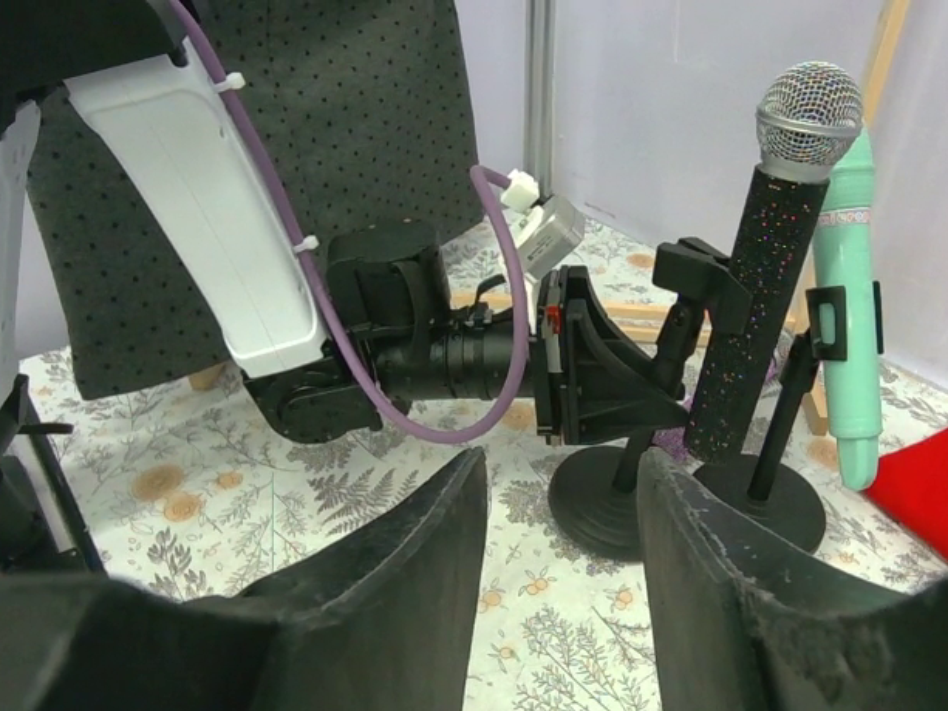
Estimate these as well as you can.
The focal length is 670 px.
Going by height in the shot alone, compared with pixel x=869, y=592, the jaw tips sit higher.
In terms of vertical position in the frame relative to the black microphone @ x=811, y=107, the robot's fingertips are further down.
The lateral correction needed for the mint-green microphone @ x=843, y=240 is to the right.
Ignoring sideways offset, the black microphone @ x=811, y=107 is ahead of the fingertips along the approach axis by 228 mm.
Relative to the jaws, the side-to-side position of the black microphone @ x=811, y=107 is 121 mm right.
